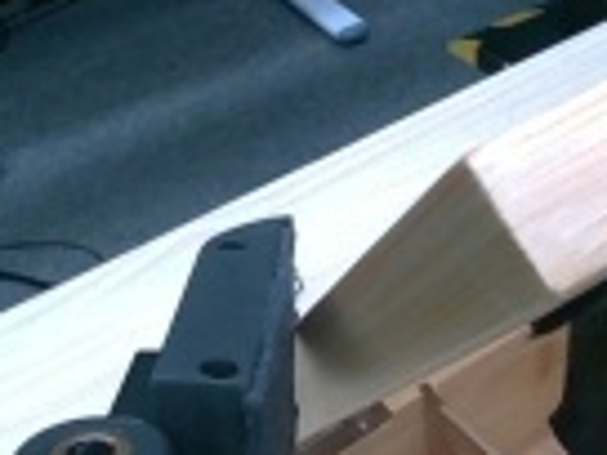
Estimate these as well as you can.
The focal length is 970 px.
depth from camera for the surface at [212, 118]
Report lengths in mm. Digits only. 1883
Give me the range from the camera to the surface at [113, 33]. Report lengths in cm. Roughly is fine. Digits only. 223
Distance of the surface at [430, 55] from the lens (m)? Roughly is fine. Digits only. 1.96
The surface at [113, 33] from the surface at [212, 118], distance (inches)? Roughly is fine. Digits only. 19
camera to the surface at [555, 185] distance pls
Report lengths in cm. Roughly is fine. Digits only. 7
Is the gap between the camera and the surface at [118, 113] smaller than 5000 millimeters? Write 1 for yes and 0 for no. 1
